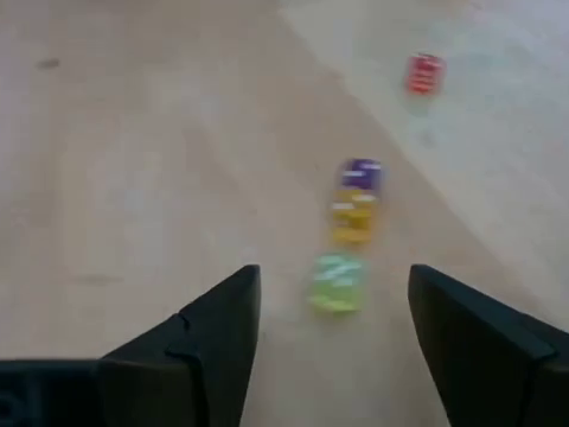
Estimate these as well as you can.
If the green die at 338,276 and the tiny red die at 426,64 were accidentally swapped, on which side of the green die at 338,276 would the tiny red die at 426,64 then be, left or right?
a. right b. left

b

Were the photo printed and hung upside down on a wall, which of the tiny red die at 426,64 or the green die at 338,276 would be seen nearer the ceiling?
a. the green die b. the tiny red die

a

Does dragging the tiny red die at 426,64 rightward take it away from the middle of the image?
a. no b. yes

b

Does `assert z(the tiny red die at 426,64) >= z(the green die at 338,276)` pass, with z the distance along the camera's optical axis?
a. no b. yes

b

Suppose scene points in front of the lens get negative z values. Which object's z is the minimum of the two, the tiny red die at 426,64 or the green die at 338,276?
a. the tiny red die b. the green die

a

